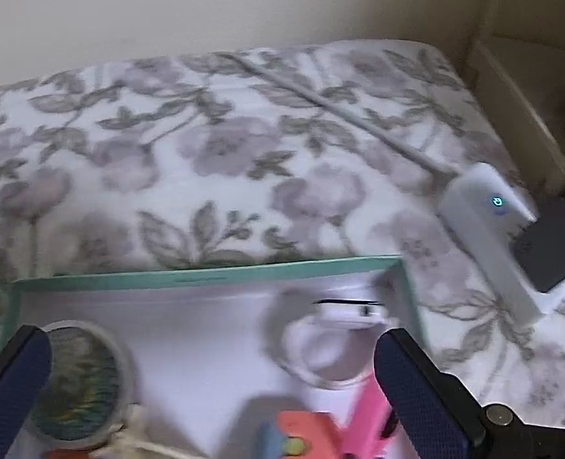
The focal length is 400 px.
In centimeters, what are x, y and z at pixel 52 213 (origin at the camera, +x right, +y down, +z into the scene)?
(-16.2, -1.1, 25.0)

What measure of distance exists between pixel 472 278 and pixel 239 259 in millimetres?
160

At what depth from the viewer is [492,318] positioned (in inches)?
9.43

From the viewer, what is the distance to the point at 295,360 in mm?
196

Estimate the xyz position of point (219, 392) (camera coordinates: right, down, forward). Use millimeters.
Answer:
(-31, 88, 201)

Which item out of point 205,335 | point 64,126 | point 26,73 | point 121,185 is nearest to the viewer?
point 205,335

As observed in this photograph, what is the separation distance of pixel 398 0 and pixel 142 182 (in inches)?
13.02

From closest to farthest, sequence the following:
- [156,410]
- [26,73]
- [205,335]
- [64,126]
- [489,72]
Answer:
[156,410], [205,335], [64,126], [26,73], [489,72]

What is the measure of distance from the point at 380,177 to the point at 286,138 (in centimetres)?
7.8

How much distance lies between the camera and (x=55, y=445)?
0.15 metres

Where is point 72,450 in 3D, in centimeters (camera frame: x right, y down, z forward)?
(-9.7, 11.2, 15.4)

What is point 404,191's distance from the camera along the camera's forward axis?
28.5 cm

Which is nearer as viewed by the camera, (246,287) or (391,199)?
(246,287)

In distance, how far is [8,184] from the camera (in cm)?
25.8

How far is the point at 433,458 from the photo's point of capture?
0.08 metres

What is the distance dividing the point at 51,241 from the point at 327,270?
0.18 meters

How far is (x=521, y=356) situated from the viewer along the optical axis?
226mm

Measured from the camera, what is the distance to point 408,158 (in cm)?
30.3

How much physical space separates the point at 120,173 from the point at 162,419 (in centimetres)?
17.6

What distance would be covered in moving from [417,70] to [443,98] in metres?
0.04

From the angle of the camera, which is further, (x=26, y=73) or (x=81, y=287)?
(x=26, y=73)

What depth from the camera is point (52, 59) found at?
32.8cm
